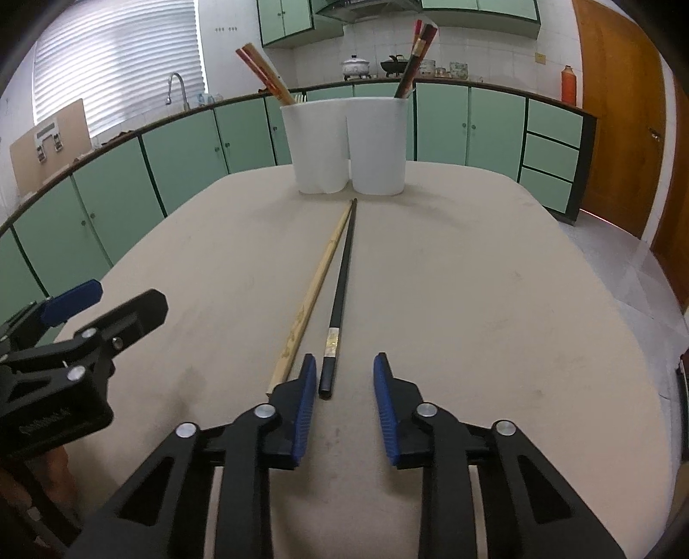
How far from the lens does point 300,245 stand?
230 mm

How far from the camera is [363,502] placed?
8.2 centimetres

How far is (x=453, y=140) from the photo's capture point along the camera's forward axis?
4.580 ft

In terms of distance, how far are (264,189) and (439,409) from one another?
38.5cm

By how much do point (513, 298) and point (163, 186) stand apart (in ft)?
5.31

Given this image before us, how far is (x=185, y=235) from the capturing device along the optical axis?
286 mm

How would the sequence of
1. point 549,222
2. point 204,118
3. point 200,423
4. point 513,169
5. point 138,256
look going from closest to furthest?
point 200,423
point 549,222
point 138,256
point 204,118
point 513,169

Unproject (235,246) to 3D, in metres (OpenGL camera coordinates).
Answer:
(-0.109, 0.047, -0.245)

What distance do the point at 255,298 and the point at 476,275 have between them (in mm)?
162

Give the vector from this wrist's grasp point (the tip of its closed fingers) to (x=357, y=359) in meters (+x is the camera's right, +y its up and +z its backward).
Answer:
(0.006, 0.001, -0.009)

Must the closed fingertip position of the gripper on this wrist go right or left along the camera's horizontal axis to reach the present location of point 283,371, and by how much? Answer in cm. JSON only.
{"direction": "left", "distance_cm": 3.3}

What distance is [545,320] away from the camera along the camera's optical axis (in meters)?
0.14

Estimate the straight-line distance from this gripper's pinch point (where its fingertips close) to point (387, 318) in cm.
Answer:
4.3

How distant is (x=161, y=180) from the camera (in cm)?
111.7

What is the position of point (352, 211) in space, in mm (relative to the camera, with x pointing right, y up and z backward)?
(8, 86, -271)

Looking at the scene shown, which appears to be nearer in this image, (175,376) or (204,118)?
(175,376)

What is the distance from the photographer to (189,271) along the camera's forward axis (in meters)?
0.22

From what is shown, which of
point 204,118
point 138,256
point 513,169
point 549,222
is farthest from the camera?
point 513,169

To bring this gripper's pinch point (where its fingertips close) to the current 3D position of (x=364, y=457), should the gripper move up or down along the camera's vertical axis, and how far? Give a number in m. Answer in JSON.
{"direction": "down", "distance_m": 0.034}

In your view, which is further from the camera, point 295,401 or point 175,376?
point 175,376

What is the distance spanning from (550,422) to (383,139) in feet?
0.96

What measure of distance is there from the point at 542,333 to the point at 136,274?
382mm

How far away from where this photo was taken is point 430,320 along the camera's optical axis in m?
0.15

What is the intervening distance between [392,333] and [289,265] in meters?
0.10

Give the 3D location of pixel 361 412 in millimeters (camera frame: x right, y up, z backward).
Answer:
(8, -56, -115)

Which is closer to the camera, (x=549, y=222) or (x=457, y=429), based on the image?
(x=457, y=429)

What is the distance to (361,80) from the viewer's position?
1.42 m
